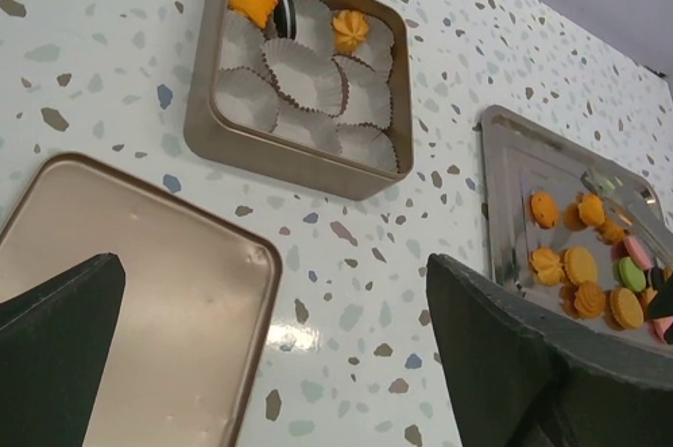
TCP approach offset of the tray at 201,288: 4.3 inches.
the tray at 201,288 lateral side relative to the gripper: Left.
